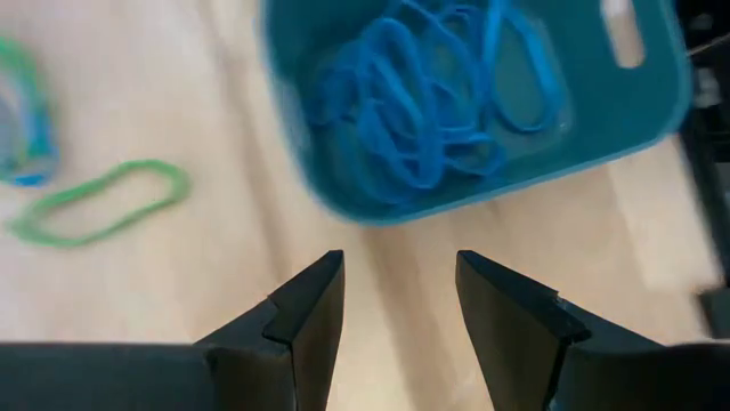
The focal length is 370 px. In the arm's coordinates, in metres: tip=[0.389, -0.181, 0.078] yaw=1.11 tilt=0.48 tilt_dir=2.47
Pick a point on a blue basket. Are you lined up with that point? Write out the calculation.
Blue basket: pixel (639, 103)
Where the gripper would land: (371, 265)
Gap right in the image ≈ 0.110 m
Gap up in the image ≈ 0.069 m
Image right, in the arm's axes = (cos(yaw), sin(yaw)) = (cos(1.11), sin(1.11)) = (0.445, 0.896)
Image up, in the arm's axes = (-sin(yaw), cos(yaw)) = (-0.896, 0.445)
Move = gap right × image right + gap up × image up = 0.110 × (0.445, 0.896) + 0.069 × (-0.896, 0.445) = (-0.013, 0.129) m
Goal = tip + move = (0.389, -0.181) + (-0.013, 0.129) = (0.376, -0.052) m
Length of the move = √((-0.013)² + 0.129²) = 0.130 m
Lined up (within 0.02 m)? 0.130 ≥ 0.02, so no
